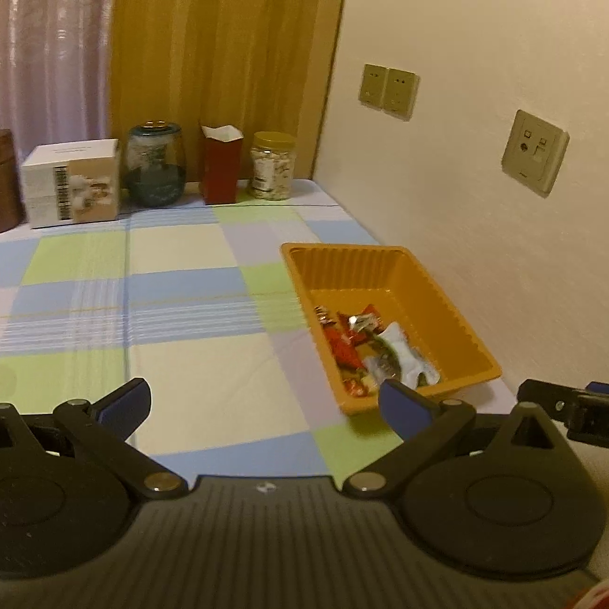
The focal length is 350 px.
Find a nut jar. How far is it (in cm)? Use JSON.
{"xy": [272, 165], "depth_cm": 69.5}
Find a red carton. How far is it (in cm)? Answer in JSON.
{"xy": [219, 164], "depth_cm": 64.4}
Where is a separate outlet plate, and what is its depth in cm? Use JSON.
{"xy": [535, 151], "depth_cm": 30.5}
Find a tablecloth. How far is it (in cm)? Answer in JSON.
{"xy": [190, 300], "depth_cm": 46.8}
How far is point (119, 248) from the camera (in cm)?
54.9
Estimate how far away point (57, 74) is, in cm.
107.0
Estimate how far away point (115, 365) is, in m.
0.367
